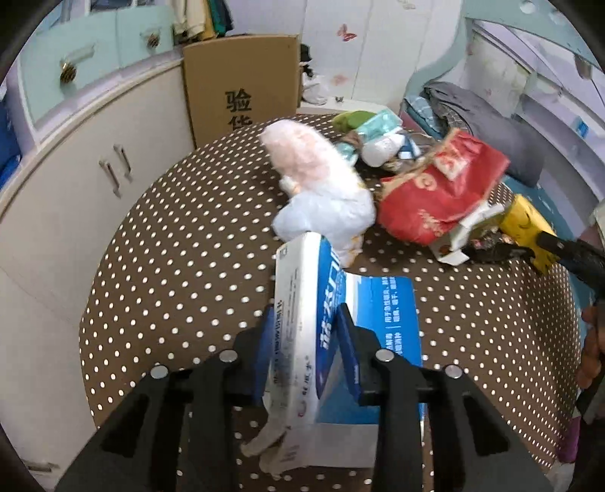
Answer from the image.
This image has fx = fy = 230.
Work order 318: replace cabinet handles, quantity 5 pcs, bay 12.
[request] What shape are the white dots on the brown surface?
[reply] The white dots are round.
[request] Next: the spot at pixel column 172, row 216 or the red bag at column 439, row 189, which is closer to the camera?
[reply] red bag at column 439, row 189
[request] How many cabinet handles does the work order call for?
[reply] 5 pcs
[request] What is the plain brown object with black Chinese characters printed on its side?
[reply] It is a cardboard box.
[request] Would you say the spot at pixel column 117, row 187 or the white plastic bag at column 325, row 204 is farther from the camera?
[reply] spot at pixel column 117, row 187
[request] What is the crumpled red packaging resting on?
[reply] It is resting on the table with the dotted covering.
